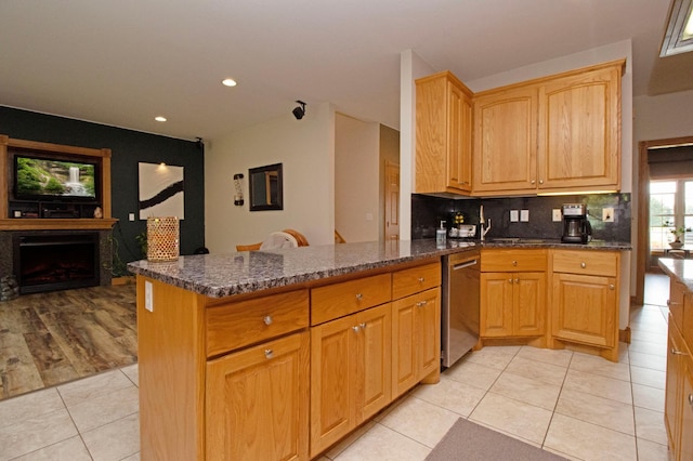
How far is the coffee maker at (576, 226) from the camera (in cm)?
292.0
